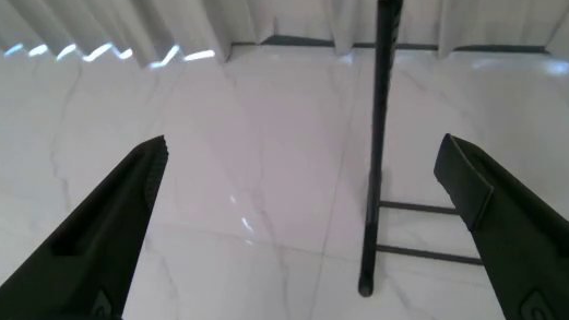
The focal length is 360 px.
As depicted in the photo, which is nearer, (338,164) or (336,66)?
(338,164)

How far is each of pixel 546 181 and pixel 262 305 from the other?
0.926 metres

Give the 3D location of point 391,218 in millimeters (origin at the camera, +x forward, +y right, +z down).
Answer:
(1091, 326, 180)

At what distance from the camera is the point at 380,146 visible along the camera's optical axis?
74.7cm

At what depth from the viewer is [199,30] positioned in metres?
1.539

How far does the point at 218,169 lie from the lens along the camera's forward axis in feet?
4.240

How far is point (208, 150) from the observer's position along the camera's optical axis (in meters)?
1.349

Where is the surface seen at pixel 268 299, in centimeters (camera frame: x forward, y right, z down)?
(101.2, -4.7, 39.9)

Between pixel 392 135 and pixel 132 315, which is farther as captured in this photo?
pixel 392 135

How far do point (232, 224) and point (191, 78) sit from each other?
2.509ft

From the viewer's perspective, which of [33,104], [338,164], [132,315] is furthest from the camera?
[33,104]

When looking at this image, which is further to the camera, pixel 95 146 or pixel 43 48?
pixel 43 48

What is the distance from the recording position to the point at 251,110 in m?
1.427

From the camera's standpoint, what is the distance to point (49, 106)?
1635mm

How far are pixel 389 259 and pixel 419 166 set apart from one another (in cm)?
33.8

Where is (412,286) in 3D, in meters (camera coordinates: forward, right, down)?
(0.975, 0.347, 0.345)

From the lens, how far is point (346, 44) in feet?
4.858

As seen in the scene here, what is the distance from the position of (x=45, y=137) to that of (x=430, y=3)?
1.686 metres

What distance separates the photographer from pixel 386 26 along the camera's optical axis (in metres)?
0.480

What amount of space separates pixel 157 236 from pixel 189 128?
46.0 centimetres

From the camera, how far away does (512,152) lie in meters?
1.156

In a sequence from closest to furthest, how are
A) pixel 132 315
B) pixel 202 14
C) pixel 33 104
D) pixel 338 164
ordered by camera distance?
pixel 132 315 → pixel 338 164 → pixel 202 14 → pixel 33 104

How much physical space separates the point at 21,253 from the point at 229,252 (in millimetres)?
768
